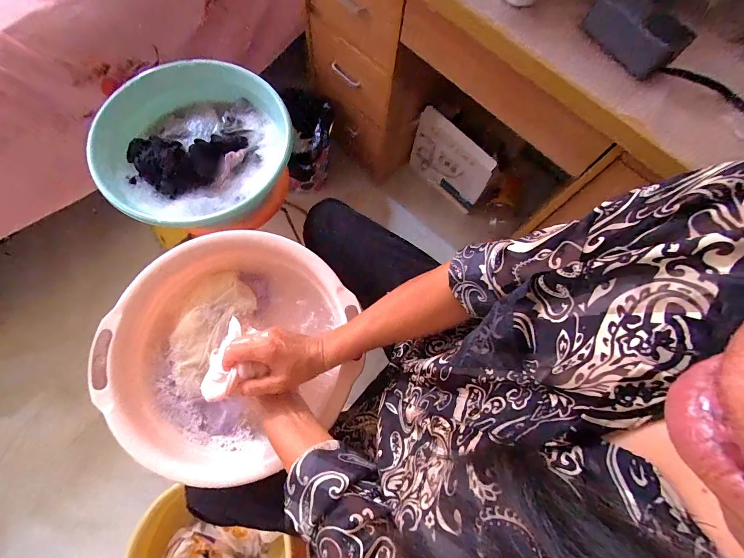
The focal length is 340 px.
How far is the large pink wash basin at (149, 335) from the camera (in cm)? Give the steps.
Edges: (88, 360), (363, 360)
Physical span ≈ 43.3 cm
Span in the image = 363 − 88 = 275 px
Distance from the camera = focal length × physical span ÷ span in the image = 340 × 43.3 ÷ 275 = 53.5 cm
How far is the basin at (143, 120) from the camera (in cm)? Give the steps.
Edges: (86, 146), (292, 146)
Physical span ≈ 40.9 cm
Span in the image = 292 − 86 = 206 px
Distance from the camera = focal length × physical span ÷ span in the image = 340 × 40.9 ÷ 206 = 67.5 cm
